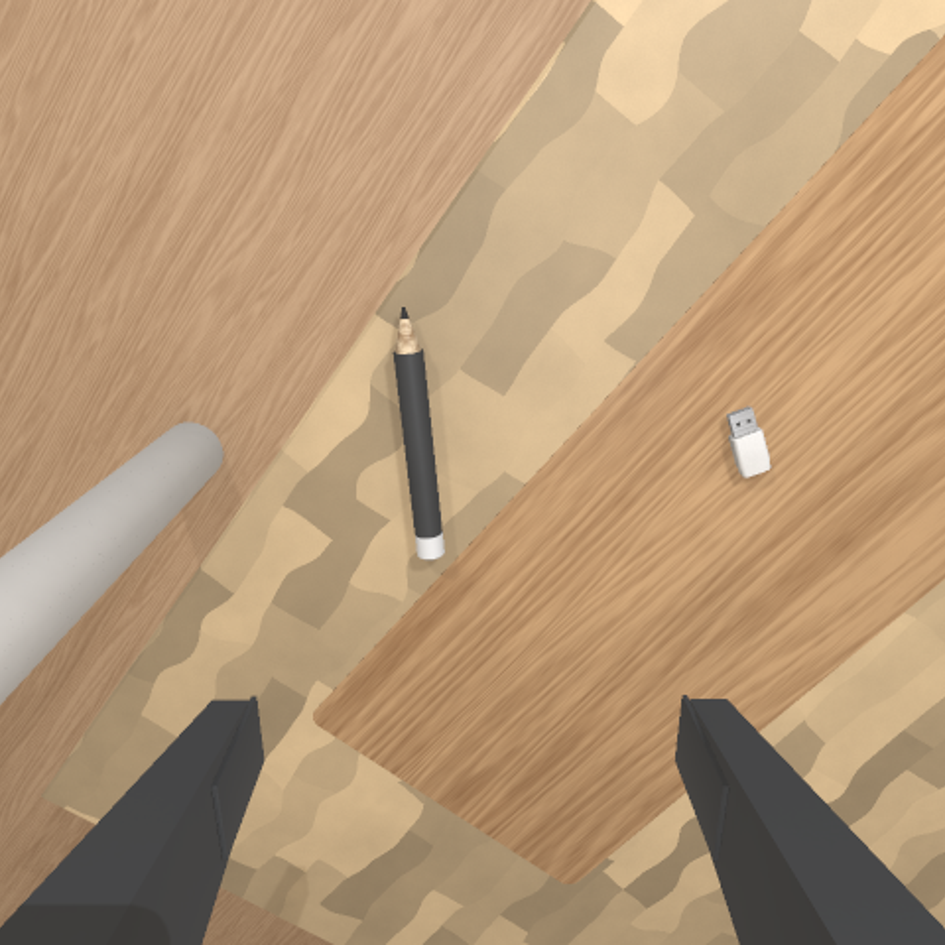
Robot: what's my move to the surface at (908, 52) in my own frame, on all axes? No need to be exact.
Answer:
187 mm right, then 159 mm up, then 235 mm forward
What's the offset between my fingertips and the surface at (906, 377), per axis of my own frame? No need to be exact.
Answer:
216 mm right, then 19 mm up, then 237 mm forward
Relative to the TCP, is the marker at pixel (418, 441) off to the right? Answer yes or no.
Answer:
no
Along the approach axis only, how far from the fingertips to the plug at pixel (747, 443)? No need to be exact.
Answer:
228 mm
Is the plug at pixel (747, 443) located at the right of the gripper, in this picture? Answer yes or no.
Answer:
yes
